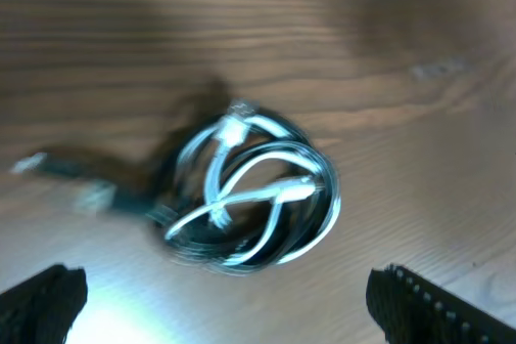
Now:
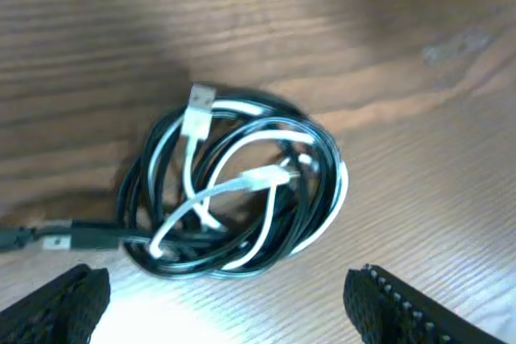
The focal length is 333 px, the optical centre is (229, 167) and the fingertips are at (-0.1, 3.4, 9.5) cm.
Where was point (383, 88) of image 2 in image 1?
[377, 97]
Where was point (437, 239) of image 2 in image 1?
[406, 231]
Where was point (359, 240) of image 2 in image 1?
[342, 226]
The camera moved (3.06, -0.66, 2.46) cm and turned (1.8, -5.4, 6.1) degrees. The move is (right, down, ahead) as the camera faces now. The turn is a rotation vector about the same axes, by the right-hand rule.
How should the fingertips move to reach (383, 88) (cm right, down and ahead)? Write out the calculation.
Match in image 1: (377, 97)
Lens distortion: small
Corrected for the turn = (377, 97) rotated by (-1.8, 5.4, -6.1) degrees = (407, 87)
Parallax in x = 407 − 383 = 24 px
Pixels from centre = 407 − 229 = 178 px
Depth = (focal length × move right − pixels from centre × move ahead) ÷ parallax = (333 × 3.06 − 178 × 2.46) ÷ 24 = (1018.98 − 437.88) ÷ 24 = 581.1 ÷ 24 = 24.2 cm
Right of the camera = (x − centre x) × depth ÷ focal length = (383 − 229) × 24.2 ÷ 333 = 11.2 cm
Down from the camera = (y − centre y) × depth ÷ focal length = (88 − 167) × 24.2 ÷ 333 = -5.7 cm
From the fingertips = (right, down, depth) − fingertips = (11.2, -5.7, 24.2) − (-0.1, 3.4, 9.5) = (11.3, -9.1, 14.7) cm
Is that point where the fingertips would close? no
